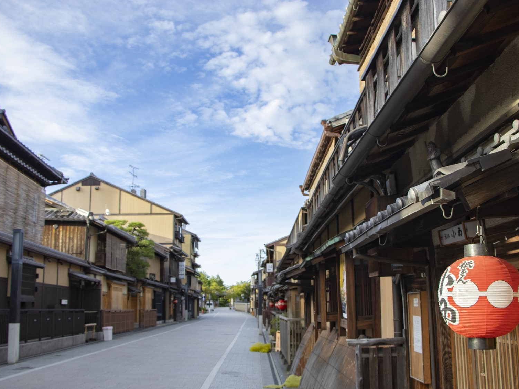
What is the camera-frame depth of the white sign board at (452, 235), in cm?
522.9
